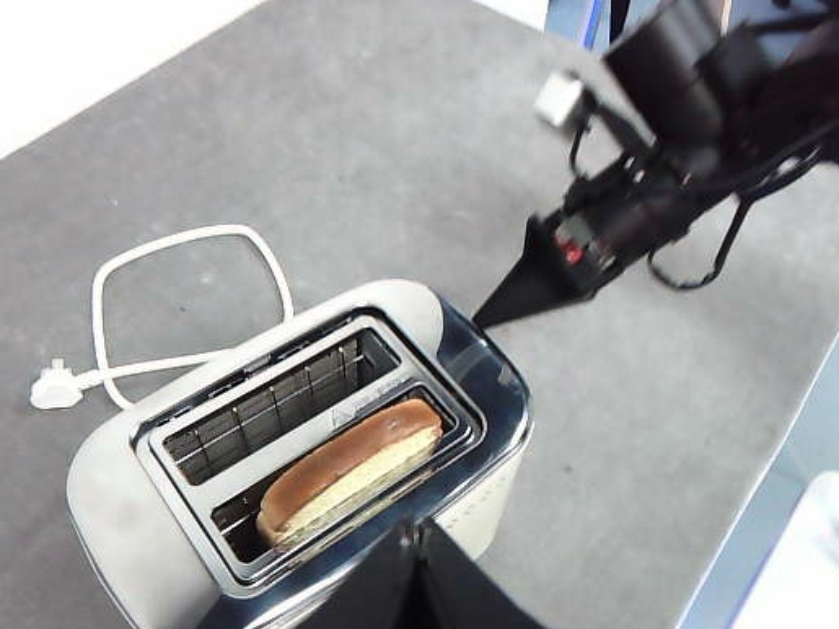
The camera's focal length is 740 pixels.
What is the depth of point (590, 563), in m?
0.568
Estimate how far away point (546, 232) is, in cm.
56.5
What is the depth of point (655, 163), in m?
0.495
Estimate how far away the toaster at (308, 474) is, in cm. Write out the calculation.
Real size: about 24.9 cm
Edges: (99, 579), (514, 372)
Size in the image = sqrt((514 - 99)^2 + (579 - 372)^2) = 464 px
Depth = focal length * real size / size in the image = 740 * 24.9 / 464 = 39.7 cm
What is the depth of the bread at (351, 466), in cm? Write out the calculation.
Real size: about 10.7 cm
Edges: (258, 526), (435, 413)
Size in the image = sqrt((435 - 258)^2 + (526 - 413)^2) = 210 px
Depth = focal length * real size / size in the image = 740 * 10.7 / 210 = 37.7 cm
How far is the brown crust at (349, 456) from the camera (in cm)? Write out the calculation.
Real size: about 10.1 cm
Edges: (261, 510), (431, 407)
Size in the image = sqrt((431 - 261)^2 + (510 - 407)^2) = 199 px
Depth = focal length * real size / size in the image = 740 * 10.1 / 199 = 37.6 cm
